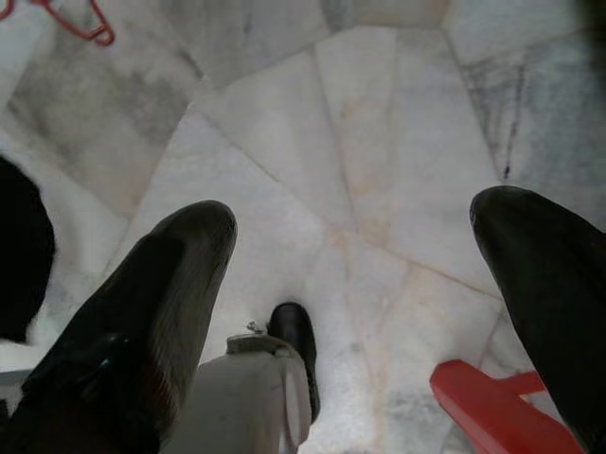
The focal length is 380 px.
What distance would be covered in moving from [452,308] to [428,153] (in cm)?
26.2

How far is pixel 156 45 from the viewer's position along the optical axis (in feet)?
2.211

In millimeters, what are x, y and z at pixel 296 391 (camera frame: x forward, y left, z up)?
(293, 5, -132)

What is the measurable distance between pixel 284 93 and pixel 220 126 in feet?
0.411

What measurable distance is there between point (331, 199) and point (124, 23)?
488mm

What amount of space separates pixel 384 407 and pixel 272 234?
1.128ft

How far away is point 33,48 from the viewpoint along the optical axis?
0.681 meters

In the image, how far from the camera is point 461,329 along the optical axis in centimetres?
62.9

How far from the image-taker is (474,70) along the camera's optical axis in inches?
25.34

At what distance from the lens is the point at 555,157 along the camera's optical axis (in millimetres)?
632

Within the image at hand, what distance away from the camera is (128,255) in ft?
0.234

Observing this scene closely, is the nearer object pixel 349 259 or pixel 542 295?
pixel 542 295

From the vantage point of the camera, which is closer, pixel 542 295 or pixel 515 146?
pixel 542 295

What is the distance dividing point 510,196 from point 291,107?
0.601 m

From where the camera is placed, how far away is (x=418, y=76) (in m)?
0.648

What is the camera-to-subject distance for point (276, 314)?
612 mm

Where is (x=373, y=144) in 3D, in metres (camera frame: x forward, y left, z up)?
(0.645, -0.118, 0.129)

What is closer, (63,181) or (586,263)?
(586,263)

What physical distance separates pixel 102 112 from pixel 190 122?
161 mm

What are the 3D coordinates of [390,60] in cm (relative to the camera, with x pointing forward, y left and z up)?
(65.2, -14.9, 27.6)

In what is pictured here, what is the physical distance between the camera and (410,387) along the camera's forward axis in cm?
62.8
